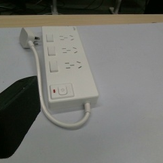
If I'm looking through this camera, how far away is pixel (51,119)?
237 millimeters
How far back from the lens is the plug located at (26,36)?
319 millimeters
Work out how far the white power strip located at (66,72) is from the plug located at (26,36).
124 millimeters
Between pixel (24,17) and pixel (131,116), what's closest to the camera?
Pixel (131,116)
Tell me: the white power strip located at (66,72) or pixel (147,49), which is nearer the camera?
The white power strip located at (66,72)
Tell me which of pixel (155,33) and pixel (53,98) is more distant from the lens.
Pixel (155,33)
depth of pixel (94,124)
242 millimeters
